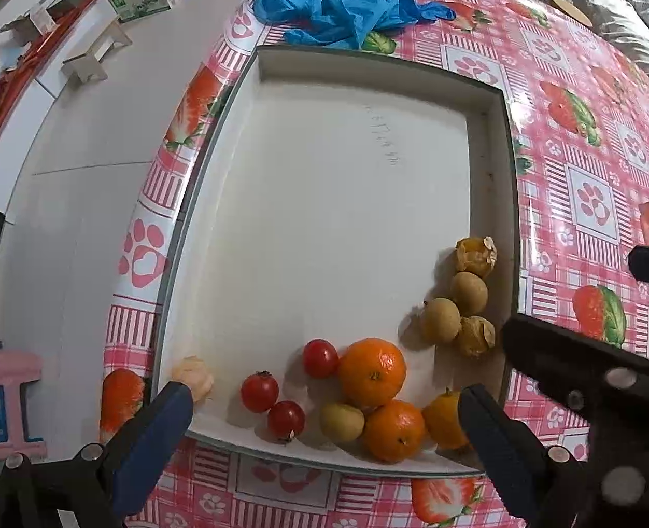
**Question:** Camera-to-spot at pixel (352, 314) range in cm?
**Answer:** Roughly 20.2cm from the viewpoint.

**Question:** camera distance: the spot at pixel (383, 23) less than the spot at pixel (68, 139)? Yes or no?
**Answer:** Yes.

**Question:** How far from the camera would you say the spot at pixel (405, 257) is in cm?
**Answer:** That's 21.0cm.

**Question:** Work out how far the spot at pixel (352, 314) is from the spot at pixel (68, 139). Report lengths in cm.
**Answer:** roughly 140.3cm

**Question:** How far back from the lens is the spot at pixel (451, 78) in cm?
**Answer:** It's roughly 21.8cm from the lens.

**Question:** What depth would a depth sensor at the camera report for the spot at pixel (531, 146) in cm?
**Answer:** Somewhere near 23.9cm.

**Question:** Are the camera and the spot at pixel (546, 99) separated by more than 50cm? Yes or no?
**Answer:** No.

